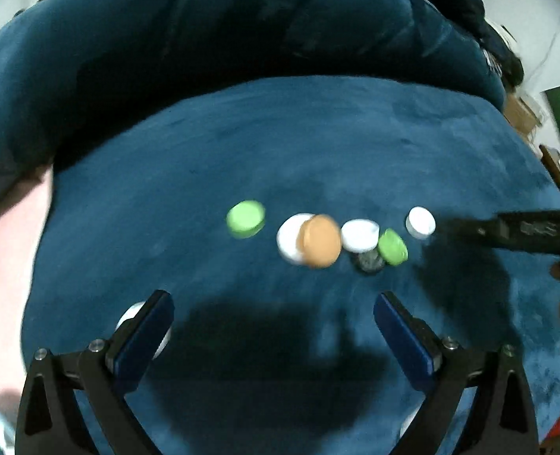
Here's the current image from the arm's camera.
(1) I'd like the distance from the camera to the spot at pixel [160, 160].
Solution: Approximately 25.3 cm.
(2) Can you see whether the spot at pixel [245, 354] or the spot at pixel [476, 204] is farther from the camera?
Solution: The spot at pixel [476, 204] is the farther one.
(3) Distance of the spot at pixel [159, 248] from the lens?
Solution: Its depth is about 19.6 cm.
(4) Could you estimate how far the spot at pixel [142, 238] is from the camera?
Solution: It's roughly 20.1 cm from the lens.
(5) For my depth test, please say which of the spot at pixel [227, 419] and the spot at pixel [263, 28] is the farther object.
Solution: Probably the spot at pixel [263, 28].
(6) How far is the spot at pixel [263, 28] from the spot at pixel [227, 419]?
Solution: That's roughly 42.8 cm.
